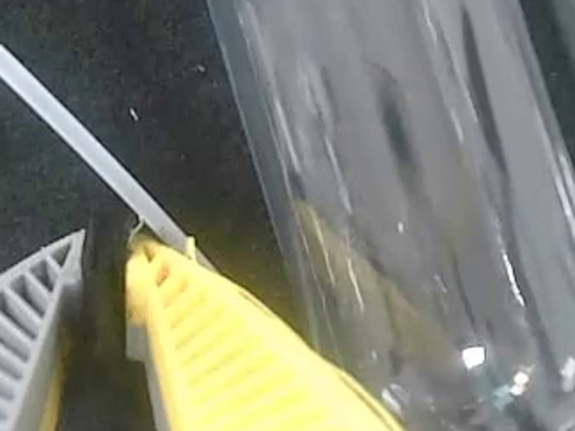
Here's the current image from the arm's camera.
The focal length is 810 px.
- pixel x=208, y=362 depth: 10.7 cm.
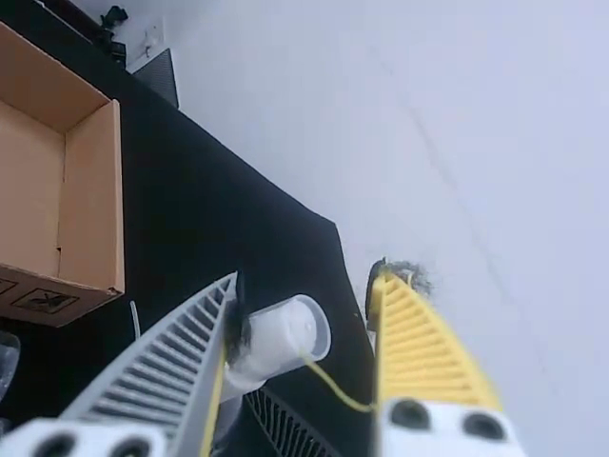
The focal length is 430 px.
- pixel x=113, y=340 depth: 29.1 cm.
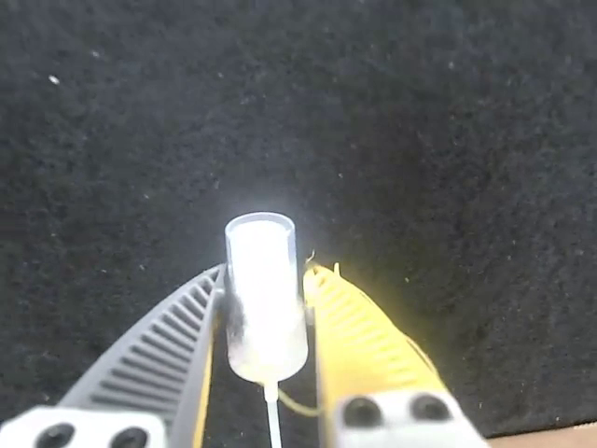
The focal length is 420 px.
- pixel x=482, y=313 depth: 14.7 cm.
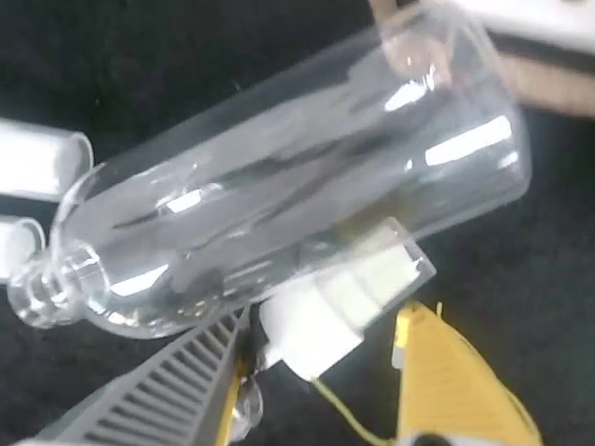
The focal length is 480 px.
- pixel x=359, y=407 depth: 15.8 cm.
